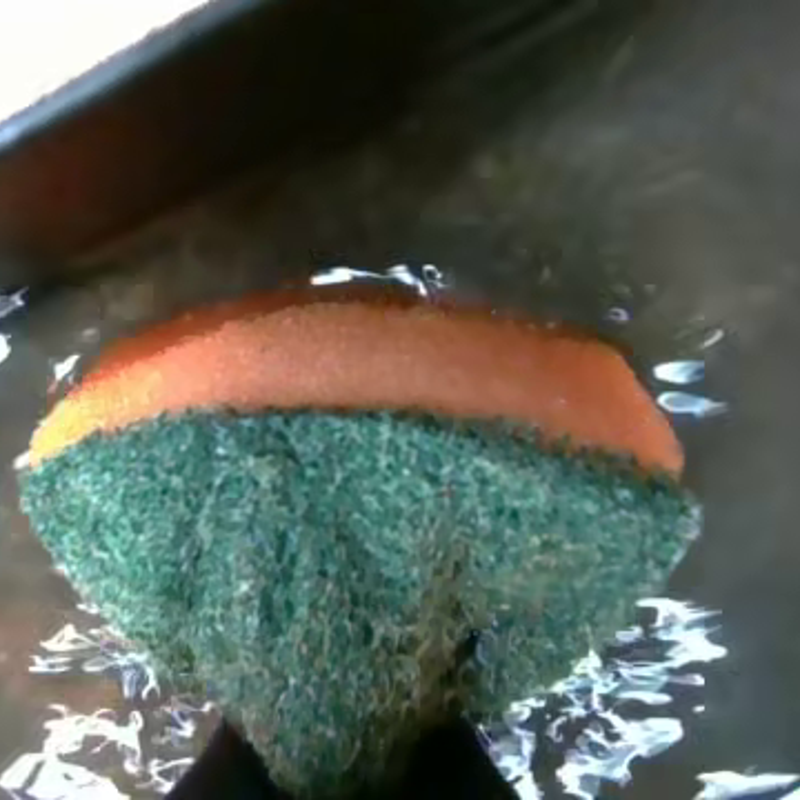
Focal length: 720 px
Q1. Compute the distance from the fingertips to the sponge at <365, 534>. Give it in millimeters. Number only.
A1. 37

